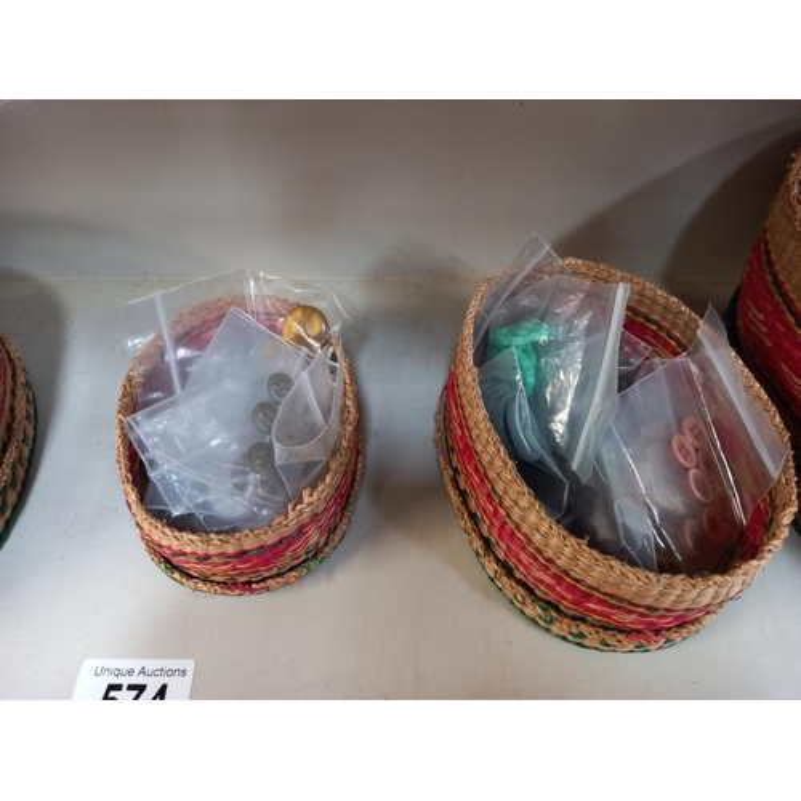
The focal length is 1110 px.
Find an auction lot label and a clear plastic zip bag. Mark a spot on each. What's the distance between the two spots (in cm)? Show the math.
Auction lot label: pixel (135, 680), depth ≈ 51.4 cm
Clear plastic zip bag: pixel (686, 462), depth ≈ 52.0 cm
Offset across the image ≈ 27.6 cm
Depth offset = 52.0 - 51.4 = 0.6 cm
Distance = √(offset across the image² + depth offset²) = √(27.6² + 0.6²) = 27.6 cm
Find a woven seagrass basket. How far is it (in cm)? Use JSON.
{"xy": [242, 547], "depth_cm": 48.0}
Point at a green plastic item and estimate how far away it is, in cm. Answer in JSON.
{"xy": [521, 346], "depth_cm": 53.2}
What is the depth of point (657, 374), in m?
0.533
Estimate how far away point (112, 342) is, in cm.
61.5
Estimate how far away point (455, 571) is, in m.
0.545
